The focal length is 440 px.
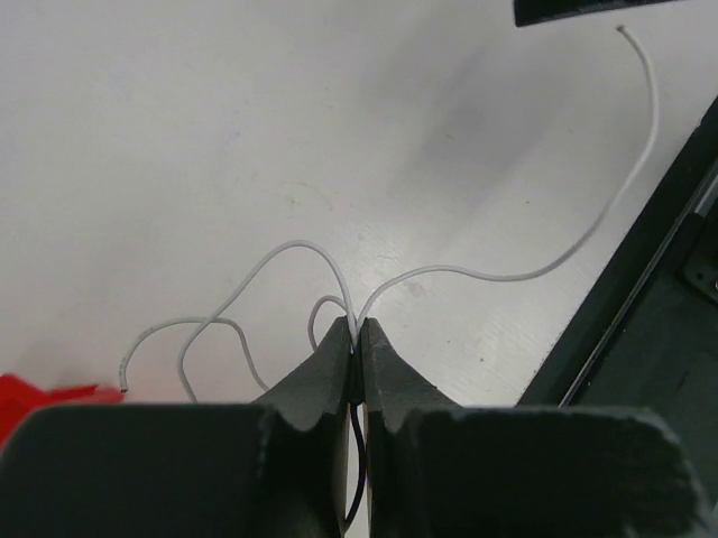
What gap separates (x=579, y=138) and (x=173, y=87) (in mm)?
343

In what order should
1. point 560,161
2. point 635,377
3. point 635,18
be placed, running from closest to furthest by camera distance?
1. point 635,377
2. point 560,161
3. point 635,18

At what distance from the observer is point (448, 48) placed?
1.250 feet

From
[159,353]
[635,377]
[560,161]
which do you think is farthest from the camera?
[560,161]

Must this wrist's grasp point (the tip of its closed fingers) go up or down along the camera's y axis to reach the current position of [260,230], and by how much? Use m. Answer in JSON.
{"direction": "up", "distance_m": 0.052}

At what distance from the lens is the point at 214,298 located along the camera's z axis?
326 millimetres

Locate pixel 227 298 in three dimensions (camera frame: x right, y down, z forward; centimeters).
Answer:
(-10.0, 1.7, 32.7)

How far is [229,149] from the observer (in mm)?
345

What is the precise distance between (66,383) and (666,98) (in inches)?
21.60

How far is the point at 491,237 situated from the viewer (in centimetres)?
35.7

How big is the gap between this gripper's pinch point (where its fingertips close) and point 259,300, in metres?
0.194

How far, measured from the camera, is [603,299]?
0.362 metres

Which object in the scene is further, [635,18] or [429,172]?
[635,18]

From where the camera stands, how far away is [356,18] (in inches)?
14.82

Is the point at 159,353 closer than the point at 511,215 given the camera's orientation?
Yes

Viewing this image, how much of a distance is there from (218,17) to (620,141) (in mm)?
362

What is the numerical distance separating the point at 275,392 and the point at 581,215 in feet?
1.169

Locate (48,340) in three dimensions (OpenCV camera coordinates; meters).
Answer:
(-0.222, 0.045, 0.309)

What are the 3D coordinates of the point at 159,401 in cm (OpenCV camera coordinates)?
(-14.4, 8.9, 31.0)

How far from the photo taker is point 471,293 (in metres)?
0.348

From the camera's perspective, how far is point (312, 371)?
0.095 m

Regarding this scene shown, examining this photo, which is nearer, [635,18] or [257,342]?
[257,342]

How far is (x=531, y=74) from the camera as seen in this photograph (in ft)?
1.265

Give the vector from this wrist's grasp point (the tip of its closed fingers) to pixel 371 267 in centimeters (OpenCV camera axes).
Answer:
(0.9, -2.4, 19.3)

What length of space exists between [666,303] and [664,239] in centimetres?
5.7

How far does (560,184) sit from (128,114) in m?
0.356

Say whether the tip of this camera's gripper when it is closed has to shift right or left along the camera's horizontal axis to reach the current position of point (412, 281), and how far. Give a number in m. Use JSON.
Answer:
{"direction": "right", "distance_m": 0.041}
